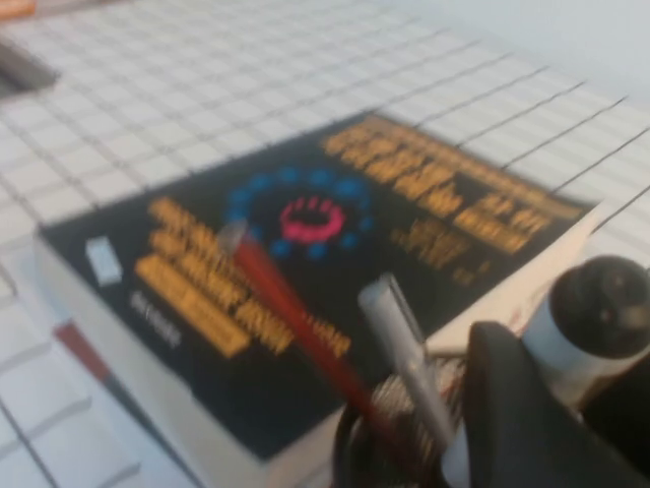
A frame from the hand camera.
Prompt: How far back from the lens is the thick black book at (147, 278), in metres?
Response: 0.299

